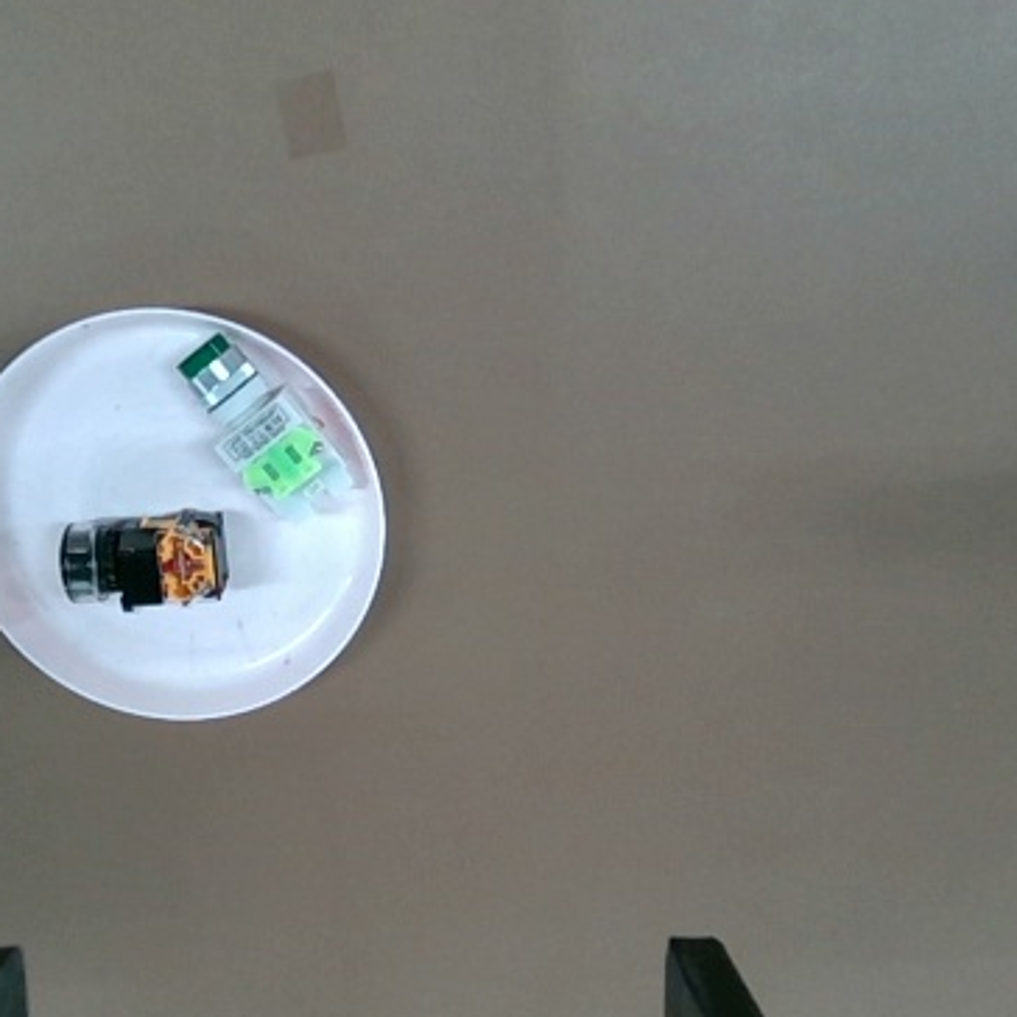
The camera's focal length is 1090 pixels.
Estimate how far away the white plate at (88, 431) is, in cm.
46.8
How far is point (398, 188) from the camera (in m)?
0.439
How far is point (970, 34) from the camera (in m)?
0.421
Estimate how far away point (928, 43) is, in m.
0.422
